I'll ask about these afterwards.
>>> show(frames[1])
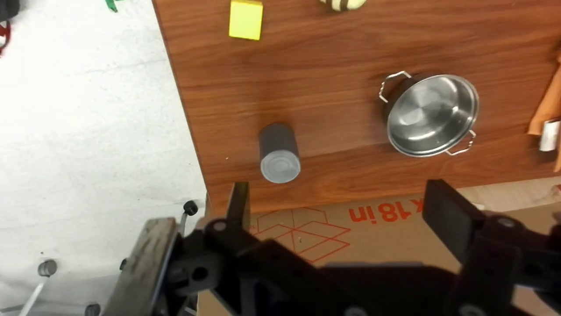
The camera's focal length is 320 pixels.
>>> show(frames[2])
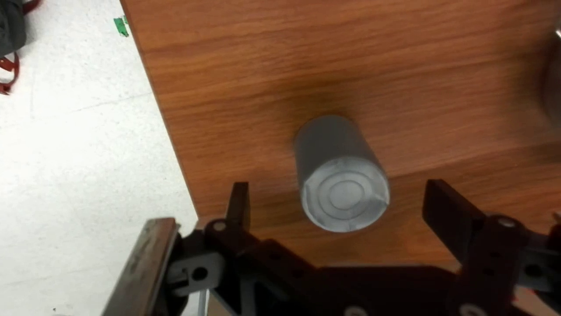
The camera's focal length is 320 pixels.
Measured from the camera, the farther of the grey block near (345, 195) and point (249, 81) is point (249, 81).
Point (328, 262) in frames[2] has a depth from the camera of 0.28 meters.
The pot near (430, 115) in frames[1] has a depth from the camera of 0.39 meters.
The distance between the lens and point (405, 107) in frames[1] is 0.39 meters.
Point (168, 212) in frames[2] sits 1.12 meters from the camera.
